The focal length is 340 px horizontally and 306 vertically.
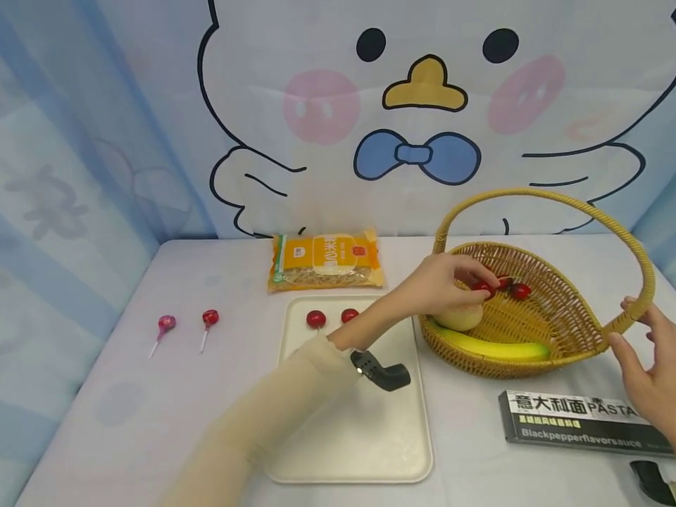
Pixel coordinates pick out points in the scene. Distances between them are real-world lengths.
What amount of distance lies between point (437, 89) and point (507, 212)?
1.071 ft

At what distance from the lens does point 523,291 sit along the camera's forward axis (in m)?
0.58

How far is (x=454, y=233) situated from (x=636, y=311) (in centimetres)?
40.0

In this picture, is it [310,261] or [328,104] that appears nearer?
[328,104]

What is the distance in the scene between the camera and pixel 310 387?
0.36 m

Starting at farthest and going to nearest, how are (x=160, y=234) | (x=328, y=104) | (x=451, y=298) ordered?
(x=160, y=234) > (x=328, y=104) > (x=451, y=298)

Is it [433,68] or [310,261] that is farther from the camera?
[310,261]

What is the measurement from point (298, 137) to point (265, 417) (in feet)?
1.41

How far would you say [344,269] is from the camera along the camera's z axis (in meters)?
0.63

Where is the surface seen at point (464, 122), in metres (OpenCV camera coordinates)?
(0.196, -0.223, 0.523)

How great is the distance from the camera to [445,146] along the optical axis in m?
0.57

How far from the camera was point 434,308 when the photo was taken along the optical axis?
412 millimetres

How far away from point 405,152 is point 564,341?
0.43 metres

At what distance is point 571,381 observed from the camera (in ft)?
1.63

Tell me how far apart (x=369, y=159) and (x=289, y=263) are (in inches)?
10.10

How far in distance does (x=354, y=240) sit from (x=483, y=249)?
0.796 ft

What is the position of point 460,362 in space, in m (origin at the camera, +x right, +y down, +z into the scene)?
(0.177, 0.174, 0.488)

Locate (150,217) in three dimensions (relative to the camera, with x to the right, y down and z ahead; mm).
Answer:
(-380, -81, 703)

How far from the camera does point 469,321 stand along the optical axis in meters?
0.53

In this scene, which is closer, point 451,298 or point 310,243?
point 451,298

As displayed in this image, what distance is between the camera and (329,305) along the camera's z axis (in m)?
0.60

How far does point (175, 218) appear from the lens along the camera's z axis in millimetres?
747

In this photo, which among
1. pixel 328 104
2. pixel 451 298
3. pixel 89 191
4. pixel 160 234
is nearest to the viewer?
pixel 451 298
